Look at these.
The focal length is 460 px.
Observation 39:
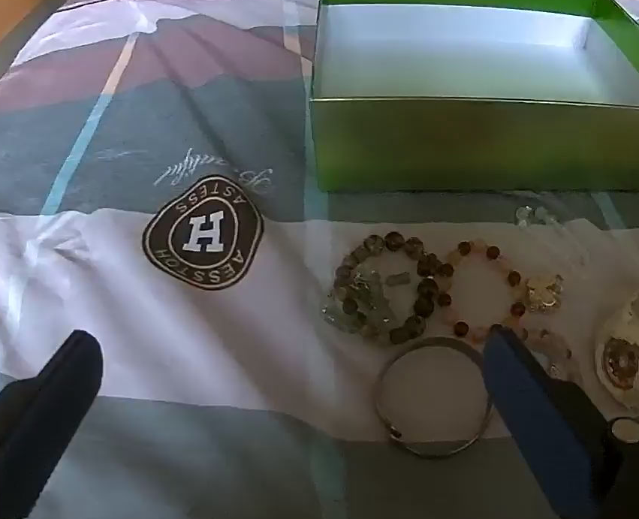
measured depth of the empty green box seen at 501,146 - 10 inches
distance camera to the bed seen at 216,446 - 8 inches
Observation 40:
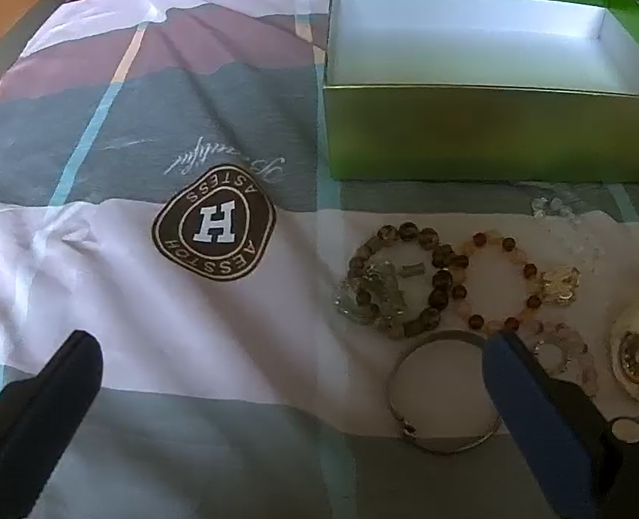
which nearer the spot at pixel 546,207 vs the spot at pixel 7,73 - The spot at pixel 546,207
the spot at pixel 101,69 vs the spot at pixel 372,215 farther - The spot at pixel 101,69
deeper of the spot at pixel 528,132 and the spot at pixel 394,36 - The spot at pixel 394,36
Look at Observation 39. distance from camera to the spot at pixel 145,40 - 17 inches
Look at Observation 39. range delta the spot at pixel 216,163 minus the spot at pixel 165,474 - 4 inches
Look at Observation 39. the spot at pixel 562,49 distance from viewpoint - 15 inches
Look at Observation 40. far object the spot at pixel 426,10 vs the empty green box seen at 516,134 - The spot at pixel 426,10
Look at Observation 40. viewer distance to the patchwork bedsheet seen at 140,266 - 10 inches
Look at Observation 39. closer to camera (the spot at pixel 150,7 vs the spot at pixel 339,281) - The spot at pixel 339,281
